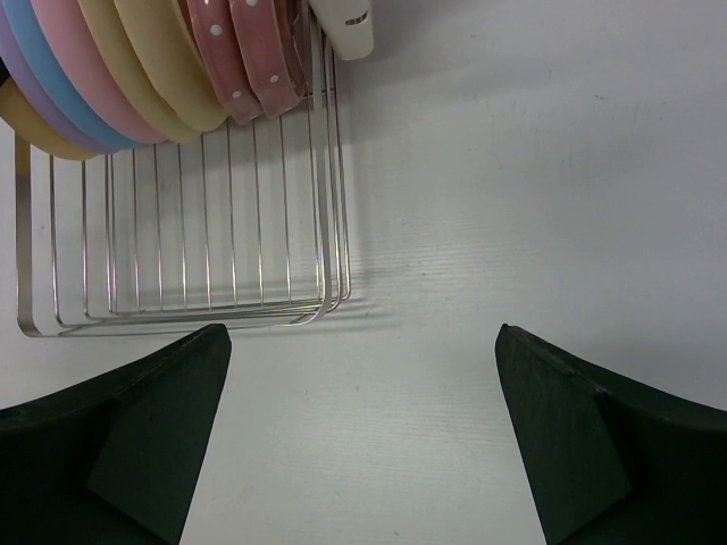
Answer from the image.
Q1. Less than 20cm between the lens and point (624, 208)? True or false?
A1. false

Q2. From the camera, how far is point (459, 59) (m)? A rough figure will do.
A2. About 0.40m from the camera.

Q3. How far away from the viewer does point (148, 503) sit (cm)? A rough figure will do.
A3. Roughly 10cm.

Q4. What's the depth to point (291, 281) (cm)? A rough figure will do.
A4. Its depth is about 43cm.

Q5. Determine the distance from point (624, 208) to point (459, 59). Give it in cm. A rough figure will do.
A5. That's roughly 19cm.

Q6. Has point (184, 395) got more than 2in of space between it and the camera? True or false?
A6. true

